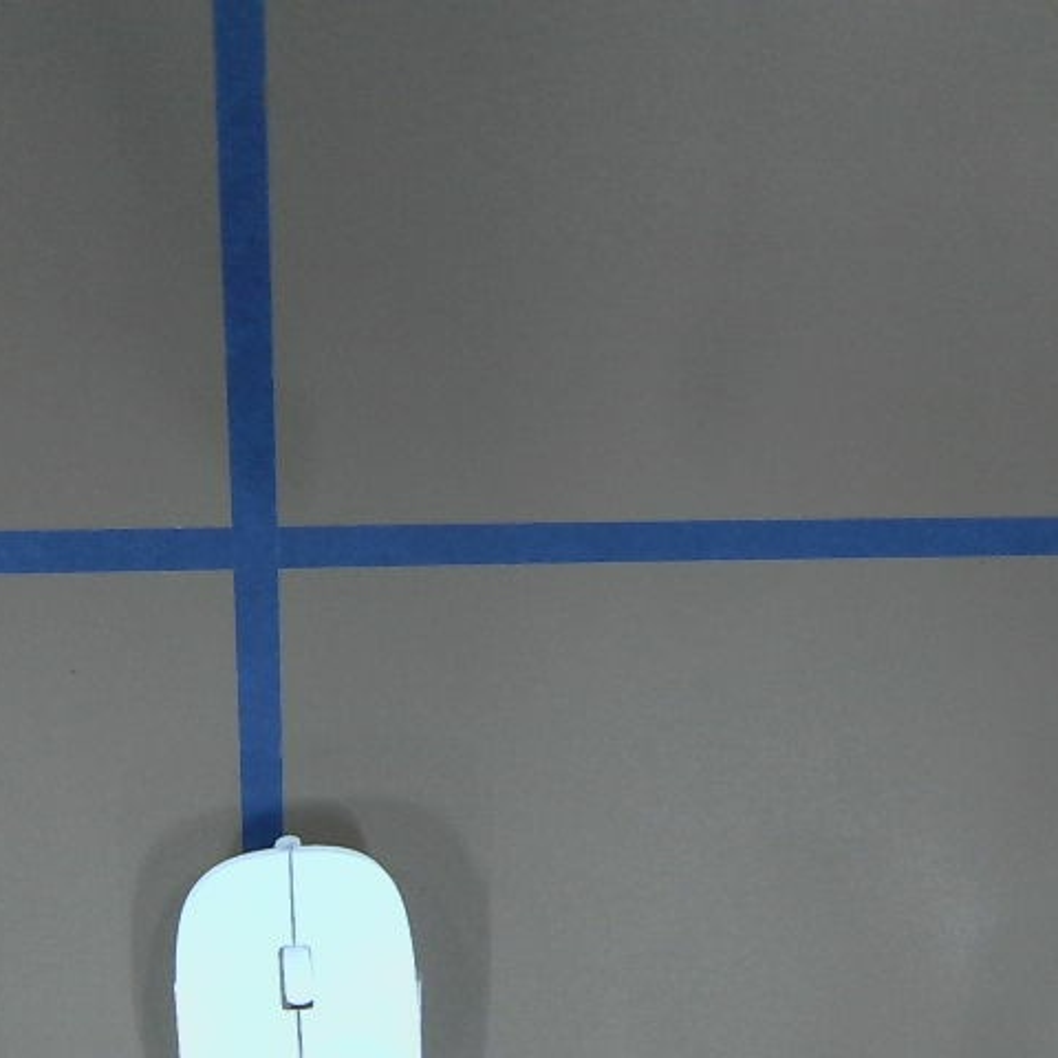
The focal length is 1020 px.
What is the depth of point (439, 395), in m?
0.226
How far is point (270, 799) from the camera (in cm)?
24.7
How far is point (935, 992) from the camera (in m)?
0.285
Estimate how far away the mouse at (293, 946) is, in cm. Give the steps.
Actual size ≈ 5.5 cm
Opposite edges: (177, 946), (413, 946)
Size in the image = 413 − 177 = 236 px
Distance = focal length × actual size / size in the image = 1020 × 5.5 / 236 = 23.8 cm
